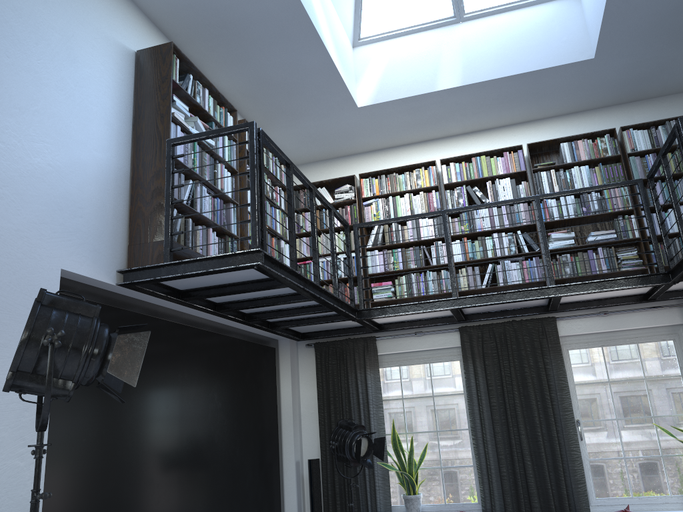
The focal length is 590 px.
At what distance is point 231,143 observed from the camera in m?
4.88

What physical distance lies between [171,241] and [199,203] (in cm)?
66

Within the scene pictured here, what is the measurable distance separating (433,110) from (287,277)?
10.1 ft

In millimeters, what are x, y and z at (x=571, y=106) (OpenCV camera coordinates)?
(2409, -1321, 6195)

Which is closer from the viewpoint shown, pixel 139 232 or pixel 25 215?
pixel 25 215

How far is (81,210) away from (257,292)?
1.45 metres

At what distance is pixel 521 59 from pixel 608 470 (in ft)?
12.8

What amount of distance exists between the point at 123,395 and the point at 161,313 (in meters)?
0.69

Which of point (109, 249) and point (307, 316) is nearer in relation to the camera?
point (109, 249)

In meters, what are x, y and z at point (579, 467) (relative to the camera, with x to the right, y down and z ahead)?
(2.15, 2.12, 5.33)

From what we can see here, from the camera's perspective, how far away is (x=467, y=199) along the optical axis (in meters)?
6.24

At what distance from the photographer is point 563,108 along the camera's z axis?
6.22 metres

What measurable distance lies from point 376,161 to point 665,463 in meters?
4.14

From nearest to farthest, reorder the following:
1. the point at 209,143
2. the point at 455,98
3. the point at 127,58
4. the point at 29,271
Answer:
the point at 29,271 < the point at 127,58 < the point at 209,143 < the point at 455,98

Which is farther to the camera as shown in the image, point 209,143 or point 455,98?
point 455,98

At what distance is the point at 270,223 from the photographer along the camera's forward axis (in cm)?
546

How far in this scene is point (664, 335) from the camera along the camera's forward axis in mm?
5617

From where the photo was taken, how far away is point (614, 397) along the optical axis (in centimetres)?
562

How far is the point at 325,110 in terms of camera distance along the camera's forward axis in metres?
5.92

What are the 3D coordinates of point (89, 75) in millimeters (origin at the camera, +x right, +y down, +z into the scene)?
(-1555, -965, 3640)

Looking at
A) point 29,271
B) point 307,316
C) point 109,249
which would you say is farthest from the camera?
point 307,316

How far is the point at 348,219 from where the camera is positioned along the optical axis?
6459mm

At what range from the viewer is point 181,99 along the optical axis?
4.30 meters
